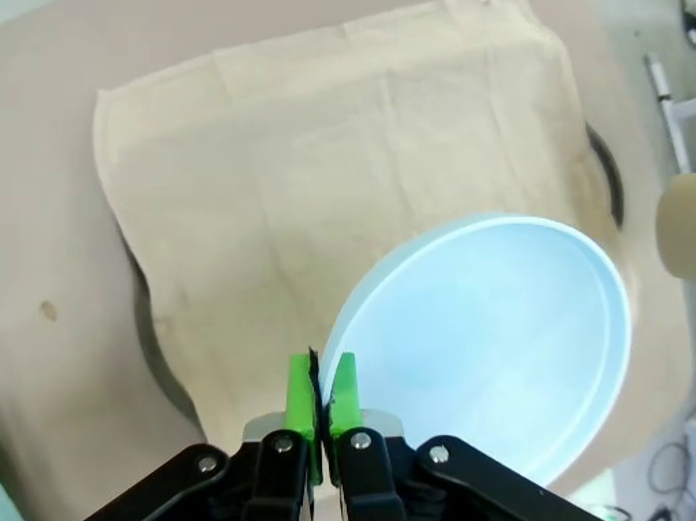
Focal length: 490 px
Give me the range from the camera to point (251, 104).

Estimated at 34.9 cm.

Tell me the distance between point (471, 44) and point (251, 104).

That's roughly 18.9 cm.

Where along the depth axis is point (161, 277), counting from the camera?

Around 33.4 cm.

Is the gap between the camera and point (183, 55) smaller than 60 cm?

yep

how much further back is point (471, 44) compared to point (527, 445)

I'd say 21.1 cm.

